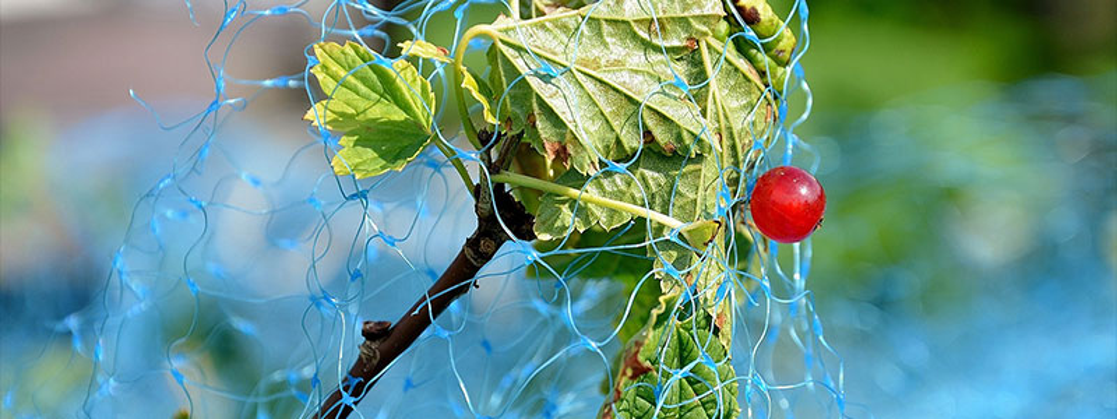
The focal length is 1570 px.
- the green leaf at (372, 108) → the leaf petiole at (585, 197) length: 0.03 meters
